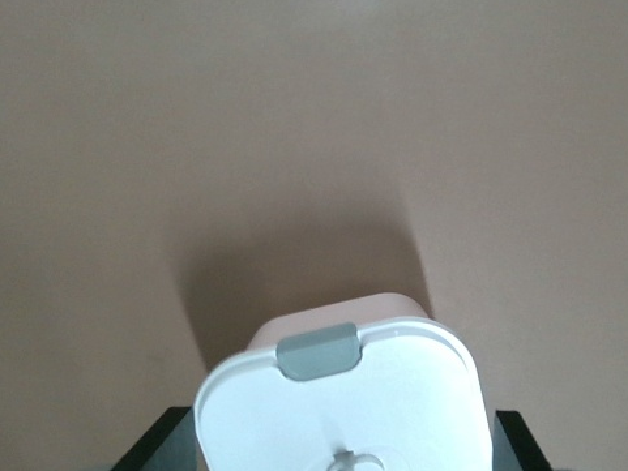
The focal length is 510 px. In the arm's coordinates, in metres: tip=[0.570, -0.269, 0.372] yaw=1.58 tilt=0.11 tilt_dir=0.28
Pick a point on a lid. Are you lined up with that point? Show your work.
Lid: at (345, 444)
Going straight down, the gripper lands at: (356, 243)
Gap right in the picture ≈ -0.012 m
Gap up in the picture ≈ -0.145 m
Picture right, in the arm's axes = (cos(yaw), sin(yaw)) = (cos(1.58), sin(1.58)) = (-0.009, 1.000)
Picture up, in the arm's axes = (-sin(yaw), cos(yaw)) = (-1.000, -0.009)
Move = gap right * picture right + gap up * picture up = -0.012 * (-0.009, 1.000) + (-0.145) * (-1.000, -0.009) = (0.145, -0.011) m
Target = tip + move = (0.570, -0.269) + (0.145, -0.011) = (0.715, -0.280) m
Distance to move = sqrt(0.145^2 + (-0.011)^2) = 0.145 m
Lined up (within 0.02 m)? 0.145 >= 0.02, so no
